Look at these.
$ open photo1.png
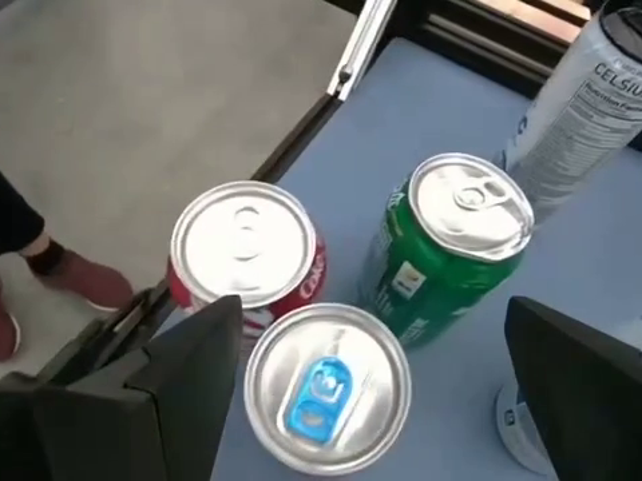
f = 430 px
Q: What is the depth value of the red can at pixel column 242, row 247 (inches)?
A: ~6.3 inches
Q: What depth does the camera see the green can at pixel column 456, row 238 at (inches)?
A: ~6.9 inches
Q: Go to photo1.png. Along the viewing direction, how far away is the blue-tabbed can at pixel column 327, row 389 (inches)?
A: ~5.2 inches
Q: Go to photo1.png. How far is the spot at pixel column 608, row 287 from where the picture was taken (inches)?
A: ~12.1 inches
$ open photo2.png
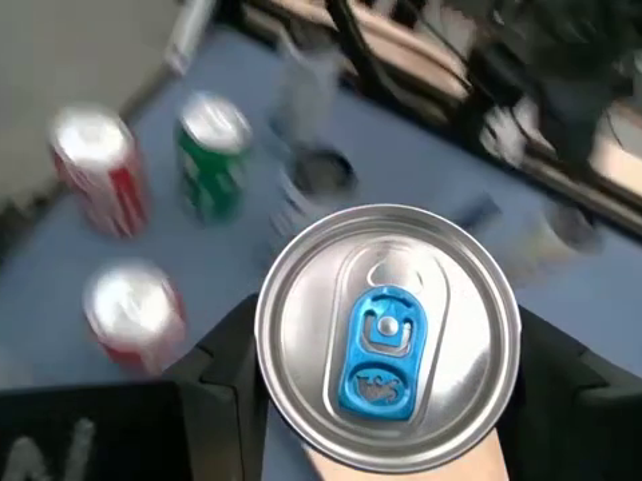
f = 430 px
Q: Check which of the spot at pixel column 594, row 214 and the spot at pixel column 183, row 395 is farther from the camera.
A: the spot at pixel column 594, row 214
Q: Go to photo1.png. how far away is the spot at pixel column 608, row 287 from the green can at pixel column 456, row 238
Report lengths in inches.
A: ~8.2 inches
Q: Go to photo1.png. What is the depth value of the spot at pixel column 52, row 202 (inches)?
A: ~48.3 inches
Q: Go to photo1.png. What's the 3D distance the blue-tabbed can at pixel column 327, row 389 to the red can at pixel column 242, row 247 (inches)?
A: ~2.3 inches
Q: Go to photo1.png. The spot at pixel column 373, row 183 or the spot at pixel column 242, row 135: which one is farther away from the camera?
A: the spot at pixel column 242, row 135
